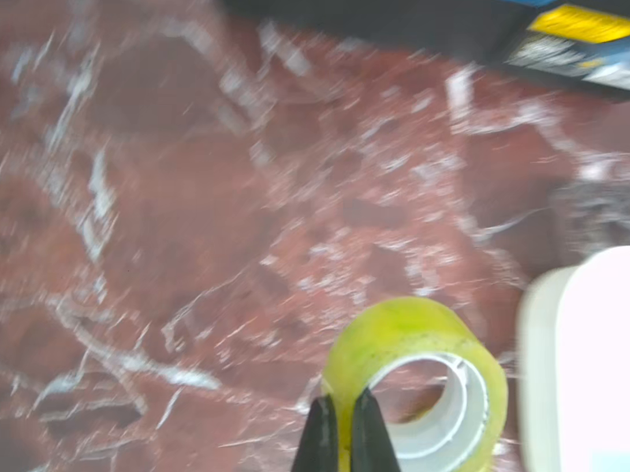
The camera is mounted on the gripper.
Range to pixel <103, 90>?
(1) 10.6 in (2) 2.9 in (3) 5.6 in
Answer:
1
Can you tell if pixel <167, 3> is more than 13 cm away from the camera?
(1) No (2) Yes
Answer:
2
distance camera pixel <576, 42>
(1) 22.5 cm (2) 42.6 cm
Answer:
1
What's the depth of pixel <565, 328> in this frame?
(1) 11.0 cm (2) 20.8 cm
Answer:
2
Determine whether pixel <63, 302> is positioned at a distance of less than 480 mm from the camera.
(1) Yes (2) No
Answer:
1
